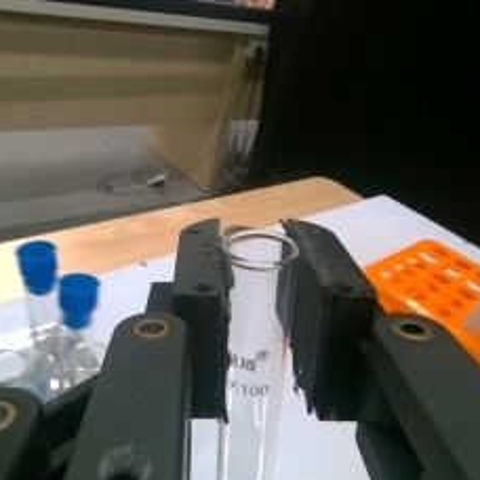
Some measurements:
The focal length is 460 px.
(1) Stitching this image onto the right end of a panorama, would the orange rack at (430, 283) sit nearer the stitch line than the far edge?
Solution: no
(2) Suppose a camera move to centre the blue cap at (81, 285) is too large. Which side of centre will the blue cap at (81, 285) end up on, left or right?
Solution: right
